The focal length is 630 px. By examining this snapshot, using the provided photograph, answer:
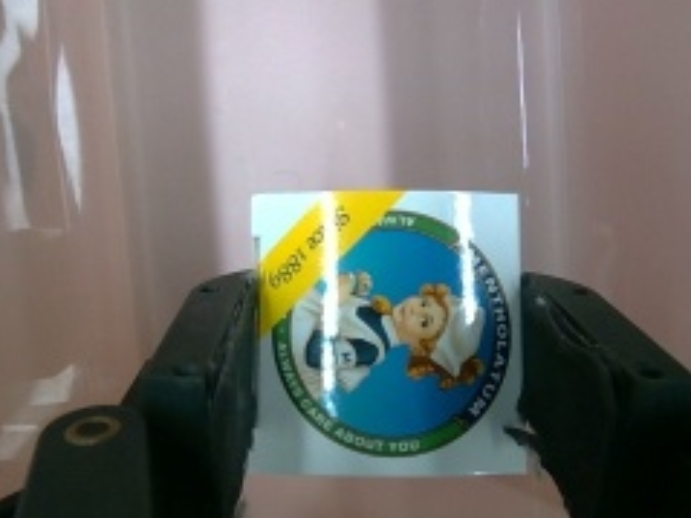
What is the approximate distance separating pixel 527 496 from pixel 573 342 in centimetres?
15.3

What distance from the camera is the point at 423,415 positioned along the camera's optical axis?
0.096 meters

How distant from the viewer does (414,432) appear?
0.314 ft

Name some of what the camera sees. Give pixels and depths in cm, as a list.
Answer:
- small labelled box (388,334): 9.6 cm

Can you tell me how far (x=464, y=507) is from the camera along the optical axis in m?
0.213

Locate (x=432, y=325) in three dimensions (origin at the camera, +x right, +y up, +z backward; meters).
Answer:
(0.013, -0.010, -0.096)

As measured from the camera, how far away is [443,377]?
0.096 m

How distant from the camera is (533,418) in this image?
0.092 m

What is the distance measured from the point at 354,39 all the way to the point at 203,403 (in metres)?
0.154

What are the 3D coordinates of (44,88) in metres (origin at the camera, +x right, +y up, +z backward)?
(-0.094, 0.053, -0.196)

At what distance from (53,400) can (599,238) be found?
187 millimetres

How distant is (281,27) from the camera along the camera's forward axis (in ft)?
0.648

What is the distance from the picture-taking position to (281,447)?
96mm

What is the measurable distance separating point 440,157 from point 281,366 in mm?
123

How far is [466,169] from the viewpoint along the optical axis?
0.203 meters

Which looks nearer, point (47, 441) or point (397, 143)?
point (47, 441)

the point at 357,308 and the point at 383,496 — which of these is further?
the point at 383,496
